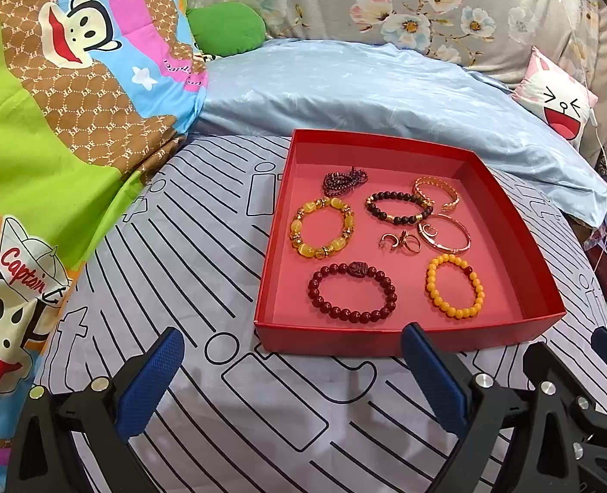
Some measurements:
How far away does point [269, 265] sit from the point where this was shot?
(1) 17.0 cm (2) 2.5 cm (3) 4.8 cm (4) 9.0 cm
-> 1
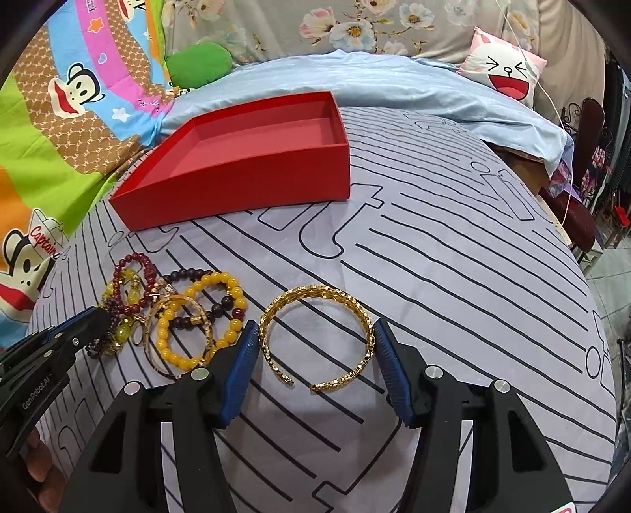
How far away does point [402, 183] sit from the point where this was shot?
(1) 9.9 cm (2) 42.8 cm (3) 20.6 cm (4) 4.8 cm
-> 3
